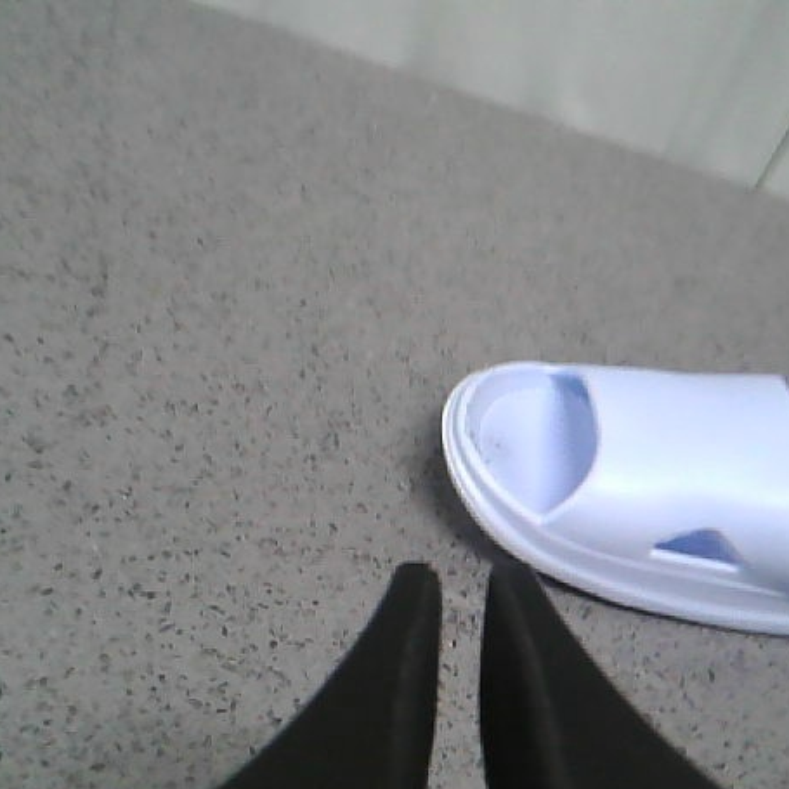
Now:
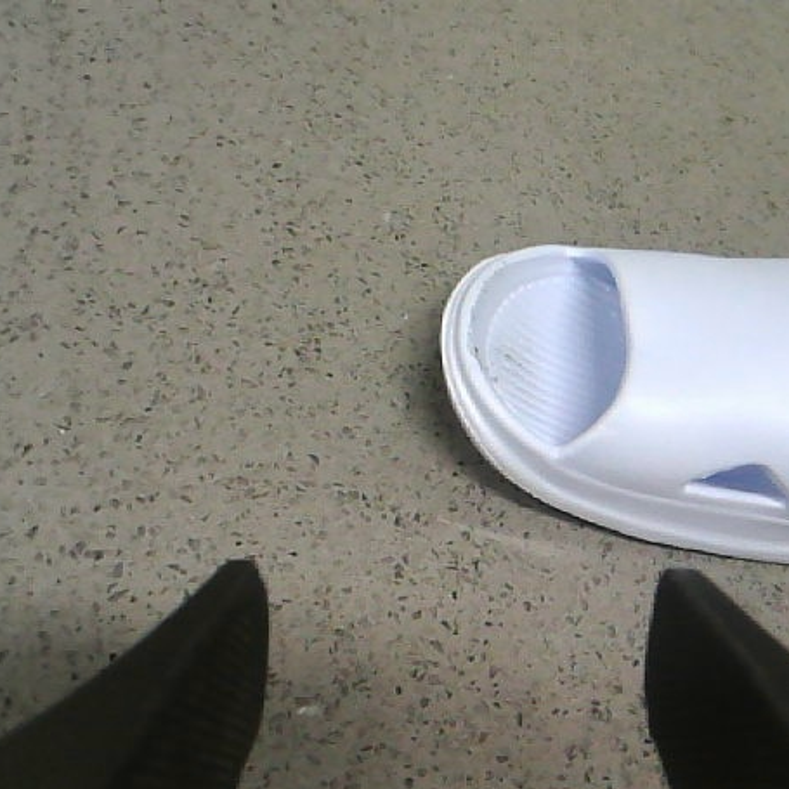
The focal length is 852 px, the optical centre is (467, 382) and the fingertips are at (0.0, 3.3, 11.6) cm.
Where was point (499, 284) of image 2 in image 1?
[489, 388]
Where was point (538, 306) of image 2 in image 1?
[522, 408]
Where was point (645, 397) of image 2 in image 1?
[613, 475]
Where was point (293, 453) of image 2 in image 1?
[315, 522]
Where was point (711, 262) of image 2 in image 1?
[665, 378]
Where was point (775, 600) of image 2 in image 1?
[739, 662]
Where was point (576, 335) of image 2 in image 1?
[555, 431]
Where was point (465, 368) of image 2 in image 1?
[463, 449]
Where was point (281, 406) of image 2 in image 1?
[305, 484]
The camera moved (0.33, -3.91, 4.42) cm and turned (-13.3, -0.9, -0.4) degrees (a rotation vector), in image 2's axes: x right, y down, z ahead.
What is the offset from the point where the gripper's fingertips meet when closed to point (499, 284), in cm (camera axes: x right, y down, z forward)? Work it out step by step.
Match in image 1: (489, 388)
Lens distortion: small
With the camera's turn undone = (489, 388) rotated by (13.3, 0.9, 0.4) degrees = (504, 187)
Shift in y = 187 − 284 = -97 px
Pixels from centre = 187 − 382 = -195 px
Depth = (focal length × move down − pixels from centre × move ahead) / shift = (852 × (-3.91) − (-195) × 4.42) / (-97) = (-3331.32 − (-861.9)) / (-97) = -2469.42 / (-97) = 25.5 cm
Right of the camera = (x − centre x) × depth / focal length = (499 − 467) × 25.5 / 852 = 1.0 cm
Down from the camera = (y − centre y) × depth / focal length = (284 − 382) × 25.5 / 852 = -2.9 cm
From the fingertips = (right, down, depth) − fingertips = (1.0, -2.9, 25.5) − (0.0, 3.3, 11.6) = (1.0, -6.2, 13.9) cm
Would the fingertips close on that exact spot? no
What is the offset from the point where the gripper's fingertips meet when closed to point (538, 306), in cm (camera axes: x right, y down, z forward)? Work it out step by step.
Match in image 1: (522, 408)
Lens distortion: small
With the camera's turn undone = (522, 408) rotated by (13.3, 0.9, 0.4) degrees = (537, 208)
Shift in y = 208 − 306 = -98 px
Pixels from centre = 208 − 382 = -174 px
Depth = (focal length × move down − pixels from centre × move ahead) / shift = (852 × (-3.91) − (-174) × 4.42) / (-98) = (-3331.32 − (-769.08)) / (-98) = -2562.24 / (-98) = 26.1 cm
Right of the camera = (x − centre x) × depth / focal length = (538 − 467) × 26.1 / 852 = 2.2 cm
Down from the camera = (y − centre y) × depth / focal length = (306 − 382) × 26.1 / 852 = -2.3 cm
From the fingertips = (right, down, depth) − fingertips = (2.2, -2.3, 26.1) − (0.0, 3.3, 11.6) = (2.2, -5.6, 14.5) cm
Would the fingertips close on that exact spot? no
